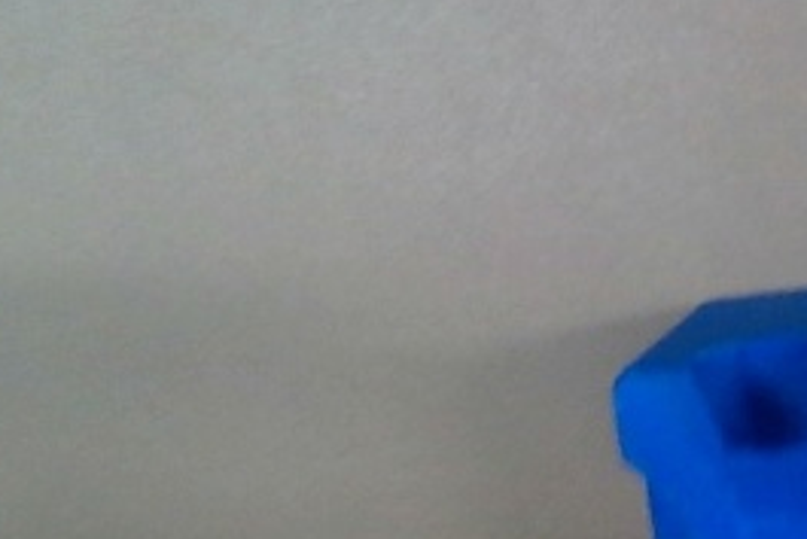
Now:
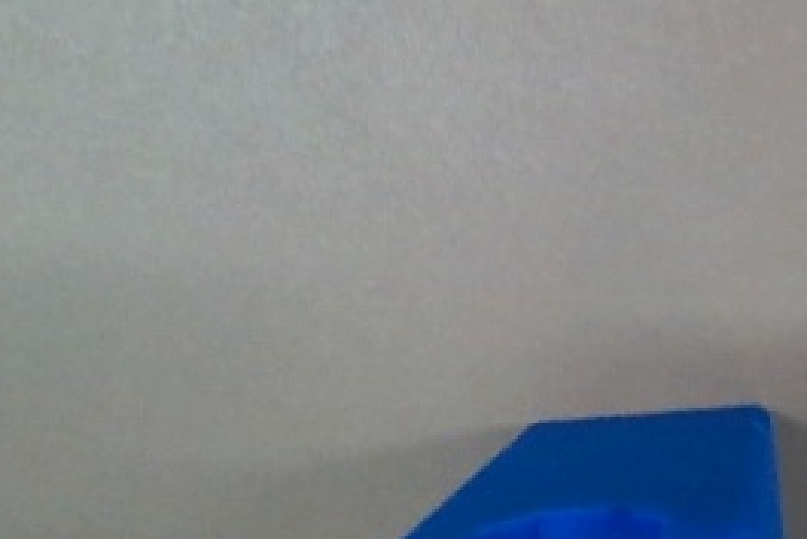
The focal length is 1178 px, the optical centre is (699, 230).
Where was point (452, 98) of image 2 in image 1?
[618, 9]
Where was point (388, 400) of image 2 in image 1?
[572, 287]
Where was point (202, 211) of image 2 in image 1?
[398, 125]
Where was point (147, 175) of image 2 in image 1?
[348, 95]
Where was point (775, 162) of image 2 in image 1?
out of view
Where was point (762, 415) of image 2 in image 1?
out of view
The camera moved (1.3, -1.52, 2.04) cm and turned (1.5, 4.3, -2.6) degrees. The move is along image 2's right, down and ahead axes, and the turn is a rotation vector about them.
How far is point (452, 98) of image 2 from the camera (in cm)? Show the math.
Match in image 1: (618, 9)
Lens distortion: small
With the camera's turn undone = (618, 9) rotated by (-1.5, -4.3, 2.6) degrees = (539, 34)
Parallax in x = 539 - 452 = 87 px
Pixels from centre = 539 - 699 = -160 px
Depth = (focal length * move right - pixels from centre * move ahead) / parallax = (1178 * 1.3 - (-160) * 2.04) / 87 = (1531.4 - (-326.4)) / 87 = 1857.8 / 87 = 21.4 cm
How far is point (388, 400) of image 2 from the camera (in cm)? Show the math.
Match in image 1: (572, 287)
Lens distortion: small
With the camera's turn undone = (572, 287) rotated by (-1.5, -4.3, 2.6) degrees = (478, 311)
Parallax in x = 478 - 388 = 90 px
Pixels from centre = 478 - 699 = -221 px
Depth = (focal length * move right - pixels from centre * move ahead) / parallax = (1178 * 1.3 - (-221) * 2.04) / 90 = (1531.4 - (-450.84)) / 90 = 1982.24 / 90 = 22.0 cm
